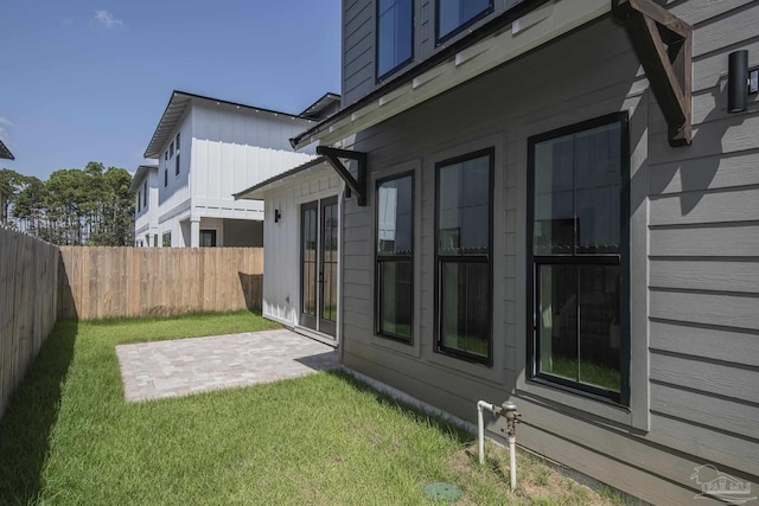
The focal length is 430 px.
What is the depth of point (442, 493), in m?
2.56
